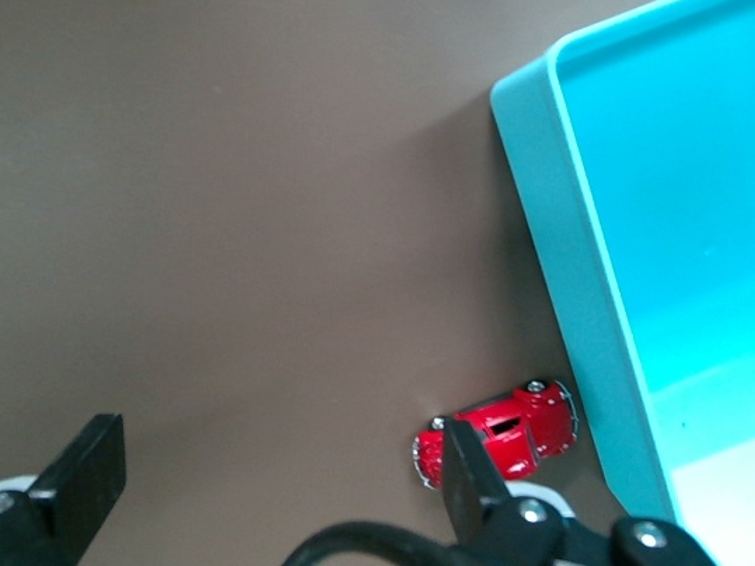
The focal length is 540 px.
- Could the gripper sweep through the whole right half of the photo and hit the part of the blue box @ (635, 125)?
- Yes.
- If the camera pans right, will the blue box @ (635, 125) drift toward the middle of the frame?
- Yes.
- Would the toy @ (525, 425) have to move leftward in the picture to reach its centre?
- Yes.
